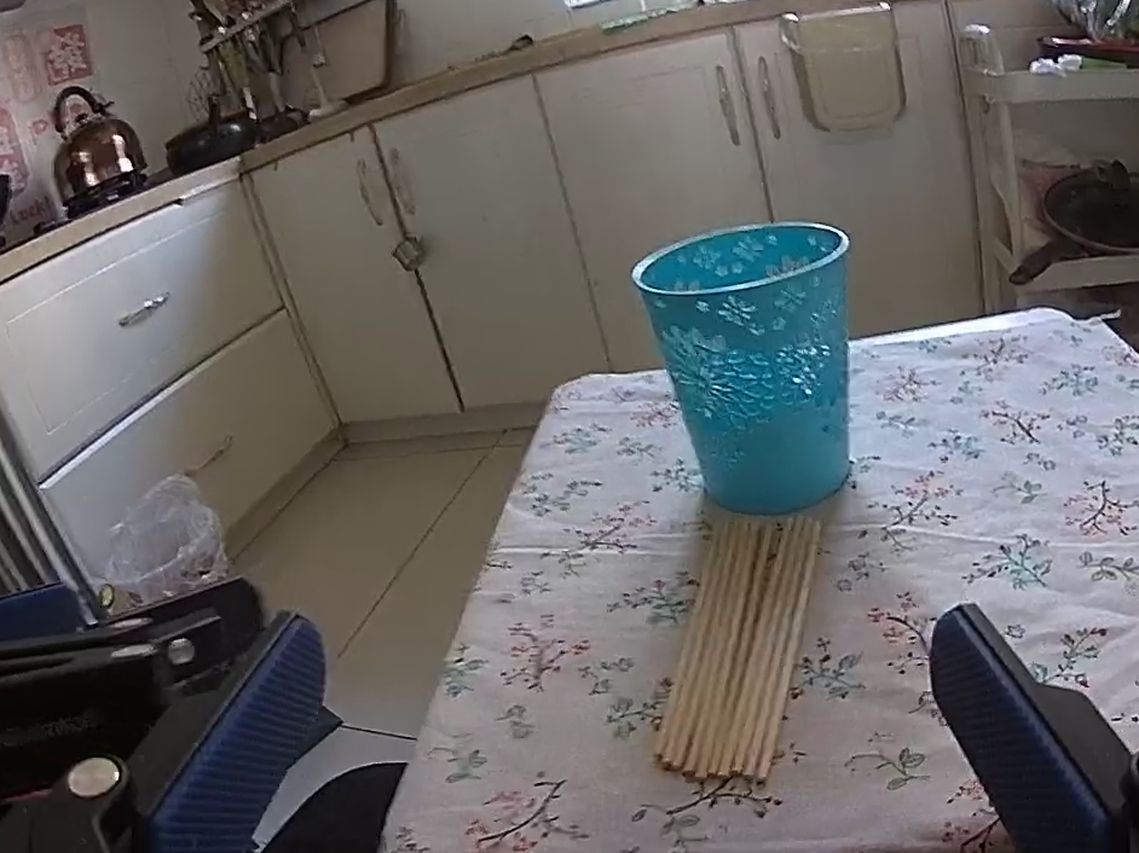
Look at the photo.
Question: Along the camera's depth axis, is the turquoise cut-out basket located at (745, 308) closer or farther than the kettle located at (99, 161)?
Answer: Closer.

Question: which way does the kettle located at (99, 161) need to move to get to the turquoise cut-out basket located at (745, 308)? left or right?
Answer: Right.

Question: Ignoring horizontal offset, is the kettle located at (99, 161) down or up from the turquoise cut-out basket located at (745, 308) in the frame?
Answer: Up.

Question: Estimate the width of the turquoise cut-out basket located at (745, 308): is it below 80 mm?
Answer: No.

